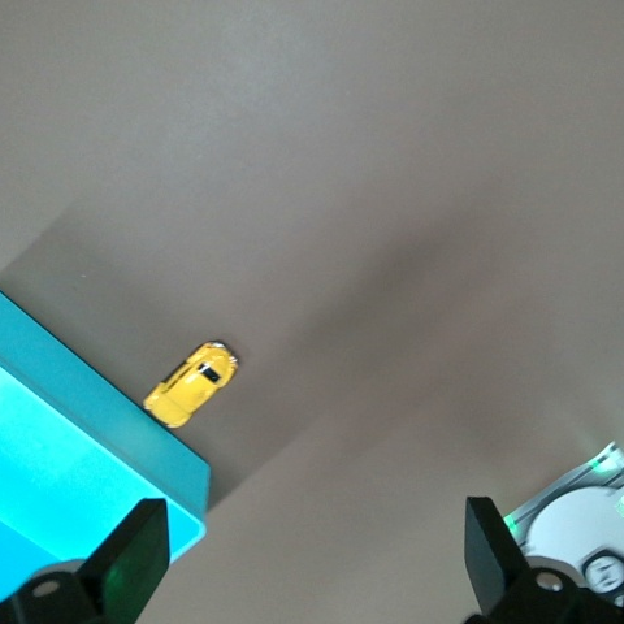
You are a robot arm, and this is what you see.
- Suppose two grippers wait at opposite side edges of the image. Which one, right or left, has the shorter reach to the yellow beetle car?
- Left.
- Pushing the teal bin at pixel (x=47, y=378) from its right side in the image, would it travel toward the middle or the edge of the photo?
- The edge.
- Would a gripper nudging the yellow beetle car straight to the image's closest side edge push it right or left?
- Left.
